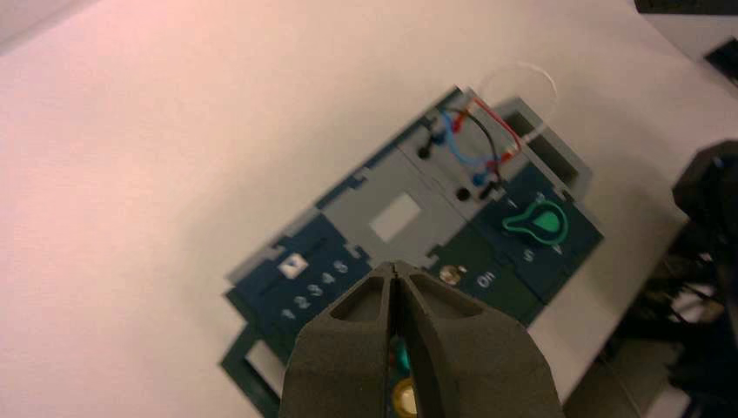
The actual distance between the surface at (686, 180) and the surface at (301, 173) is close to 43.2 cm.
The surface at (72, 211) has a depth from the camera of 39.7 cm.
Between the surface at (311, 217) and the surface at (580, 61), the one that lies farther from the camera is the surface at (580, 61).
From the viewpoint of this photo, the surface at (131, 376) is 37.1 cm away.
The picture puts the surface at (301, 173) at a depth of 44.4 cm.
From the look of it, the surface at (686, 180) is 41.3 cm from the camera.
